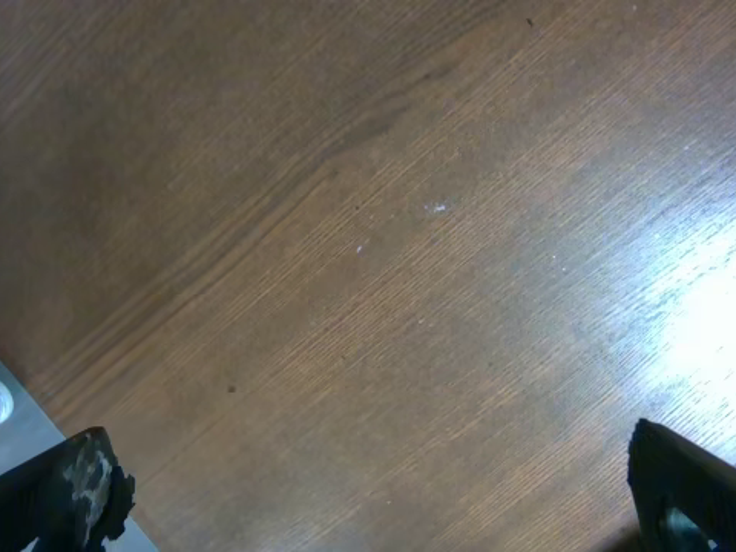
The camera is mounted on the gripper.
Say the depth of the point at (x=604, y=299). 317 millimetres
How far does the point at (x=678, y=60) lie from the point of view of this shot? 301 millimetres
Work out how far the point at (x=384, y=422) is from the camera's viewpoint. 331 millimetres
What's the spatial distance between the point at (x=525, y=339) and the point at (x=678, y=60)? 192 millimetres
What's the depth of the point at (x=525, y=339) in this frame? 322 millimetres
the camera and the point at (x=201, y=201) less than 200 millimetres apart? nope
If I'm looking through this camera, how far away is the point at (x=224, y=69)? 316 millimetres
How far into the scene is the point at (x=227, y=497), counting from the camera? 342 millimetres
